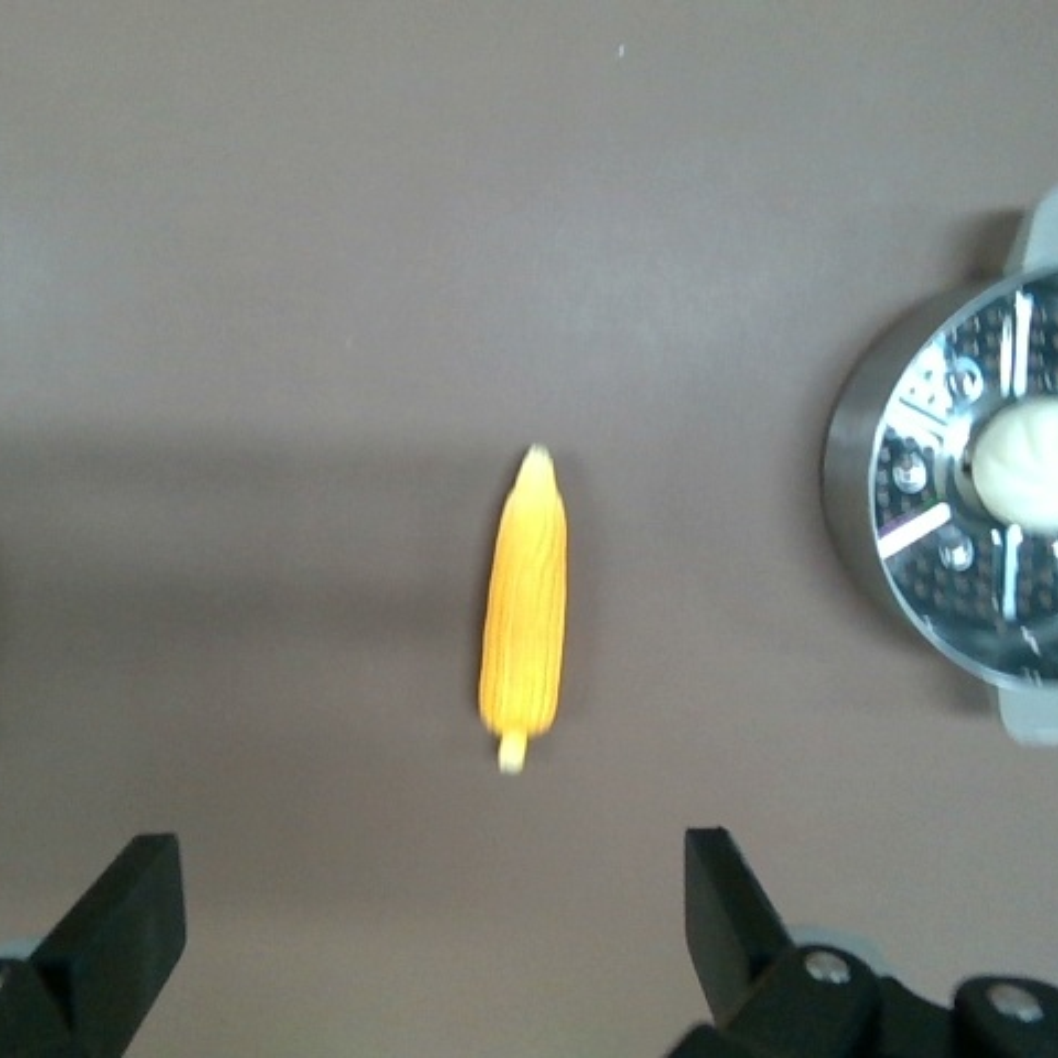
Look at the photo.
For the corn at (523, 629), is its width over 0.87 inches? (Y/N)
Y
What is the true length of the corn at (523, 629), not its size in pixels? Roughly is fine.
8 inches
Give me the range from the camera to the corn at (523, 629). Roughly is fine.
21 inches
